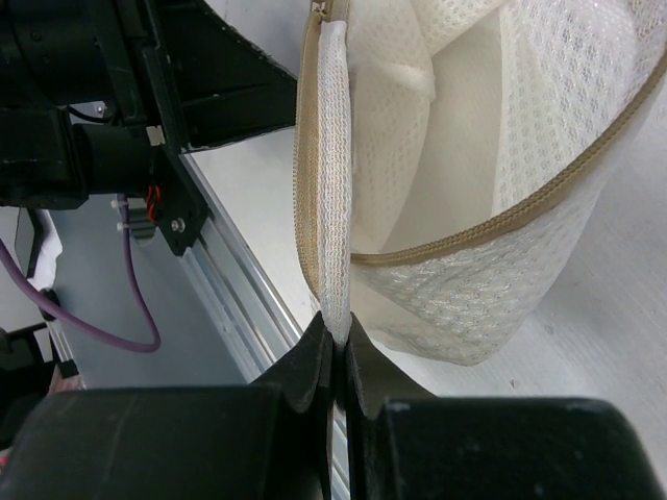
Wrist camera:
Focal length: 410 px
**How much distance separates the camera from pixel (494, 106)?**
20.4 centimeters from the camera.

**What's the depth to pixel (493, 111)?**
I'd estimate 20.5 centimeters.

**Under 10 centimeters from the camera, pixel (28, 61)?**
No.

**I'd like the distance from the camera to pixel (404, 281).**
It's roughly 12.8 centimeters from the lens.

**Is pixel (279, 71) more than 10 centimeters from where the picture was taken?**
Yes.

